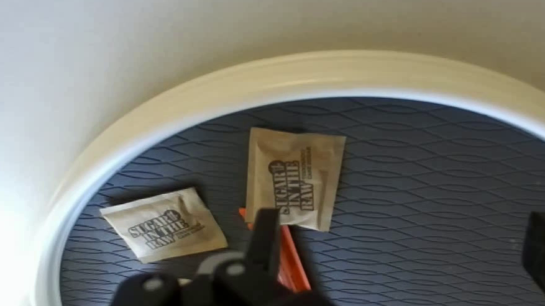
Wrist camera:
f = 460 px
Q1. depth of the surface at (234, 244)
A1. 0.288 m

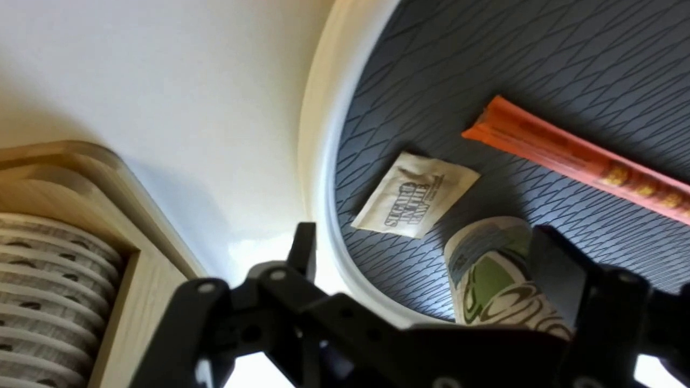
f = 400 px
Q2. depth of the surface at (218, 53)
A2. 0.178 m

